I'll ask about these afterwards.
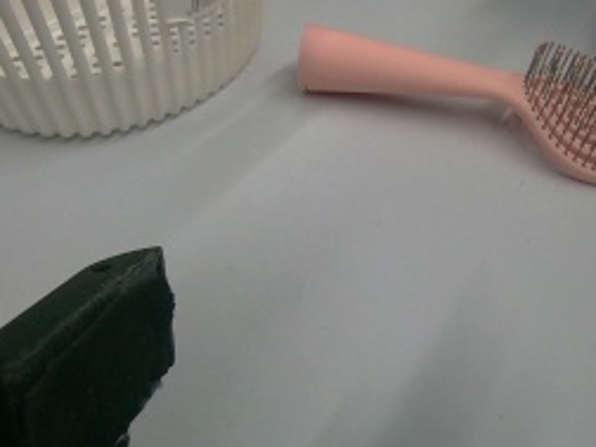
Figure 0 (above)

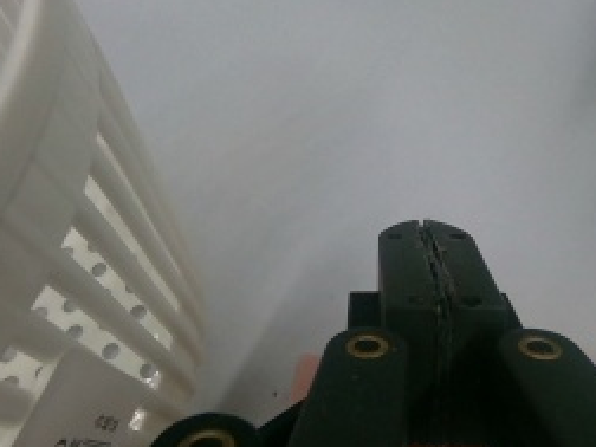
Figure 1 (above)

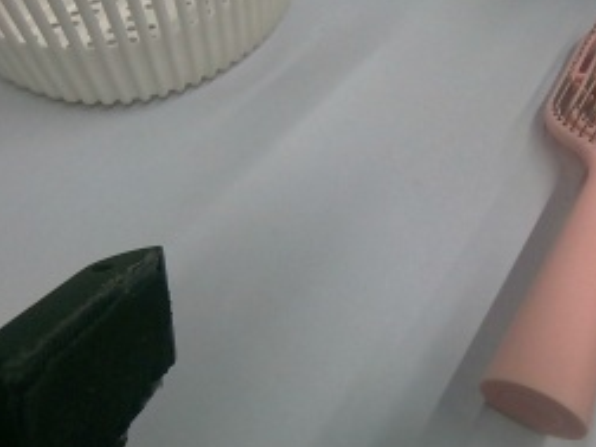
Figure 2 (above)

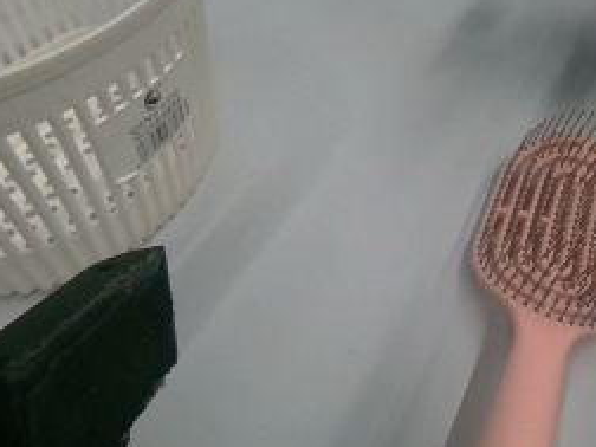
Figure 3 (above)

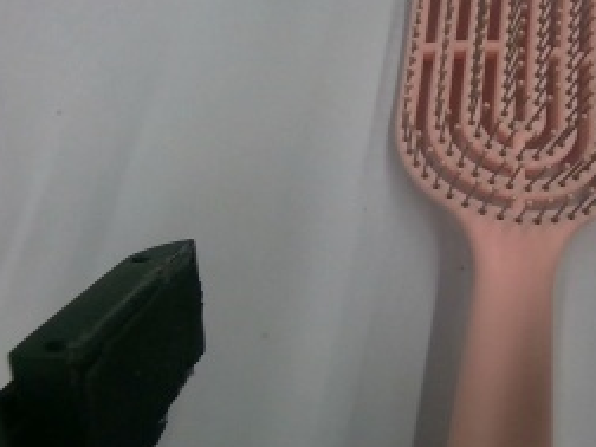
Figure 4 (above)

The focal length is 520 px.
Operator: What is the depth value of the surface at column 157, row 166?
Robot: 17.8 cm.
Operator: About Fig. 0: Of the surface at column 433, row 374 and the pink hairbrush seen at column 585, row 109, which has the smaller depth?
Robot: The surface at column 433, row 374.
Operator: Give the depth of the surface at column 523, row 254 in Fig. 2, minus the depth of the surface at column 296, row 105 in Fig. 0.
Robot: -7.1 cm.
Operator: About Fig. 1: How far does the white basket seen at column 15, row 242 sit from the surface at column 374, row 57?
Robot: 16.8 cm.
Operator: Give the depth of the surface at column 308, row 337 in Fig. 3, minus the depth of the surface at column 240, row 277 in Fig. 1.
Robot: 5.1 cm.
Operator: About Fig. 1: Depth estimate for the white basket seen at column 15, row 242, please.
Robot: 6.0 cm.
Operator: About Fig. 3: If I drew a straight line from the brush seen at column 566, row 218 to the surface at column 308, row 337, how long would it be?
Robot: 13.4 cm.
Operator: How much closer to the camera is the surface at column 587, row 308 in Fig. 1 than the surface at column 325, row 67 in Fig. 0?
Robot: 9.5 cm.
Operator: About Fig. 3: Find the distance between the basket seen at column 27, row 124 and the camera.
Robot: 16.0 cm.
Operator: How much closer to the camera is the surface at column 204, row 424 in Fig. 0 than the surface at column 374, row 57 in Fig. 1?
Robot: 4.7 cm.
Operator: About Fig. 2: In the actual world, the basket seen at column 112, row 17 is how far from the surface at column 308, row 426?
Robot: 15.3 cm.
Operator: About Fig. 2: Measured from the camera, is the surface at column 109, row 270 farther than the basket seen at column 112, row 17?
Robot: No.
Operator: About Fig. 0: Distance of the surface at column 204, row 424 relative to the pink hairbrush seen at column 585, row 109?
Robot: 22.2 cm.
